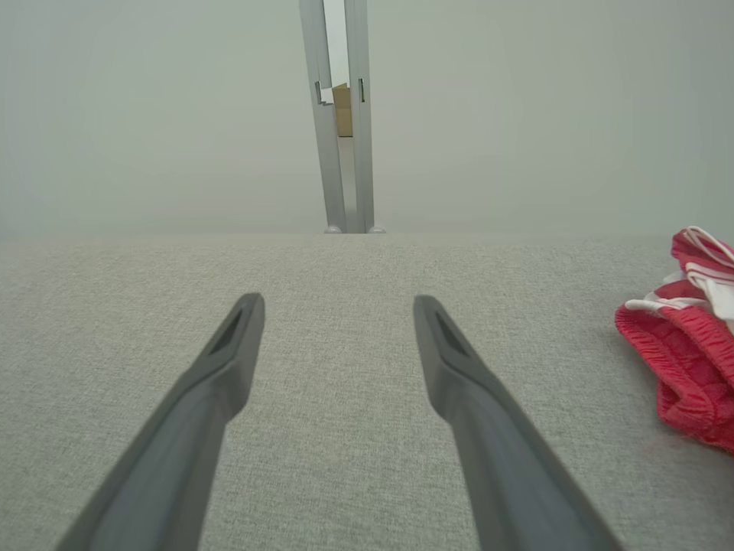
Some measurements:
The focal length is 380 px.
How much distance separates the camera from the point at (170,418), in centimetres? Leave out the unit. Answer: 7
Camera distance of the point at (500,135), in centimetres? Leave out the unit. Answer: 64
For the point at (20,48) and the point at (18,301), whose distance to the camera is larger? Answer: point at (20,48)
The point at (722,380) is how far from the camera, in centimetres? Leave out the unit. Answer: 21
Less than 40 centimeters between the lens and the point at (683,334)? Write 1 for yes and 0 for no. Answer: 1
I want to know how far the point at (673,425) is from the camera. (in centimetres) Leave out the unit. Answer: 21
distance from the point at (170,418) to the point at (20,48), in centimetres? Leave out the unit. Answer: 94
